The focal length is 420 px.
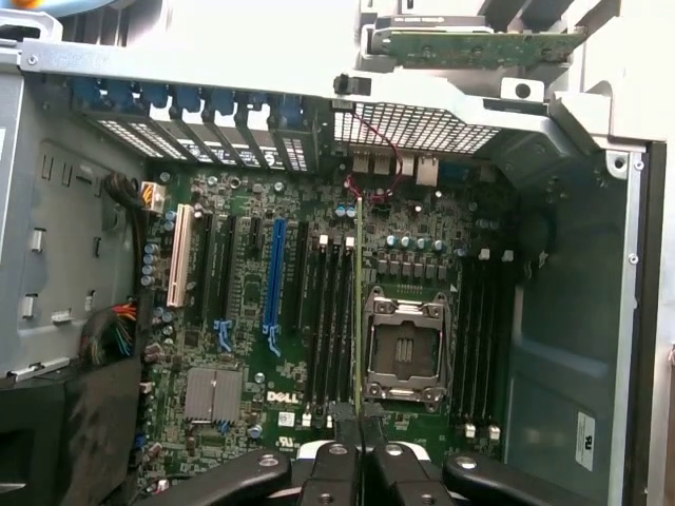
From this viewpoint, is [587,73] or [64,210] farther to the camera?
[587,73]

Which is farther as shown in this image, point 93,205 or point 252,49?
point 252,49

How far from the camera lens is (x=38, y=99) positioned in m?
0.230

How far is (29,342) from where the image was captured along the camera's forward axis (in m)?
0.241

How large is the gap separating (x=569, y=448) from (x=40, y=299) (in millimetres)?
341

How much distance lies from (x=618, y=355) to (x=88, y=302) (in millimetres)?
336

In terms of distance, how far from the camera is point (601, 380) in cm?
23.8

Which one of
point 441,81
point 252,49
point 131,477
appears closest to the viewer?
point 441,81

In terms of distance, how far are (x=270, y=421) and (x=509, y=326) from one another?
0.222m

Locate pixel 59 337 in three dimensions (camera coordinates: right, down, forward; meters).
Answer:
(-0.180, 0.052, 0.267)

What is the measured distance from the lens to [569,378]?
0.272 metres

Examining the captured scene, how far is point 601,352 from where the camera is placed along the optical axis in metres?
0.239

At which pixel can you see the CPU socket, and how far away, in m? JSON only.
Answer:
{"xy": [404, 353], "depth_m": 0.355}

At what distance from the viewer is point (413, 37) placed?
0.314 meters

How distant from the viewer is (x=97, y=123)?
27.6 cm

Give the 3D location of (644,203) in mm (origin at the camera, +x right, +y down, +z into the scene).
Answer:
(163, -29, 217)

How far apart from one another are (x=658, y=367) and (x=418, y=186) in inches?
8.51

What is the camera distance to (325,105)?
26.3cm
